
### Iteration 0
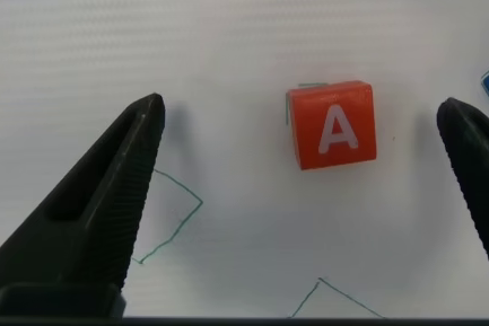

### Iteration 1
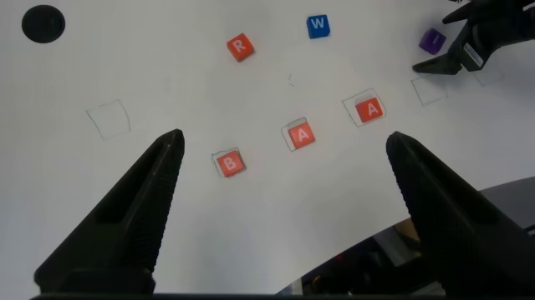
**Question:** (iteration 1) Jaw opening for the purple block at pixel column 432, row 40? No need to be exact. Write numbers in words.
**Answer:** Three centimetres

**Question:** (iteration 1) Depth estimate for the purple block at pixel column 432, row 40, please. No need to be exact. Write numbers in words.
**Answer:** Forty-three centimetres

